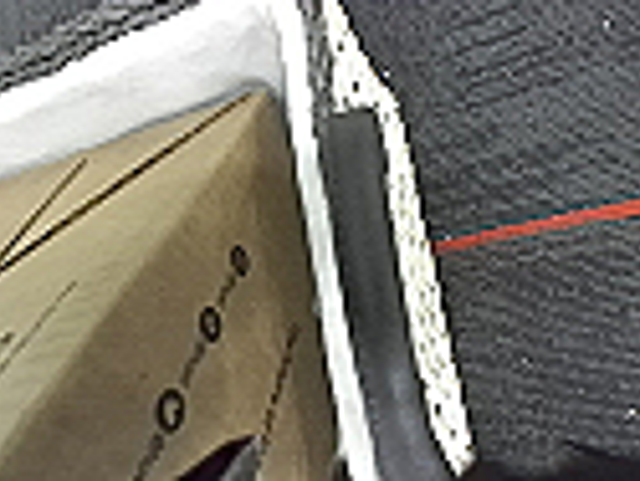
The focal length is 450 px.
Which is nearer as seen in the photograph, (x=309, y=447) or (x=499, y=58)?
(x=309, y=447)

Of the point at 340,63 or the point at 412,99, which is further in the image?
the point at 412,99

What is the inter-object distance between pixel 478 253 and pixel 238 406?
0.660ft

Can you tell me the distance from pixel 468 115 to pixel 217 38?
18.3cm

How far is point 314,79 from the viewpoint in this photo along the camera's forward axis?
0.159 metres

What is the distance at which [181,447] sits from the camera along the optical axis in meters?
0.125

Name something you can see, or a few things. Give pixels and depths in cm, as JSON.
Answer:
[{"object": "cardboard box", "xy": [110, 294], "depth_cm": 12.1}]

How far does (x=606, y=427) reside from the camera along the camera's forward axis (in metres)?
0.257

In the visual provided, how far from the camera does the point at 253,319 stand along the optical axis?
16.9 centimetres

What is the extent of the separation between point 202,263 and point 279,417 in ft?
0.221

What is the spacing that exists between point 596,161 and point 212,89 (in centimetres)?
23.0

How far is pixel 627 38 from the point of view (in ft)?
0.876

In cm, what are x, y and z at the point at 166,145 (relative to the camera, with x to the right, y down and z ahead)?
(-7.3, -4.5, 21.7)

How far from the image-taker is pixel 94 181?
22.1cm

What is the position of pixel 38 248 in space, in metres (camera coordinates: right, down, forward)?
(-0.119, 0.003, 0.192)

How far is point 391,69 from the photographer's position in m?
0.326

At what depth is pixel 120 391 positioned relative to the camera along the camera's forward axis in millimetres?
112
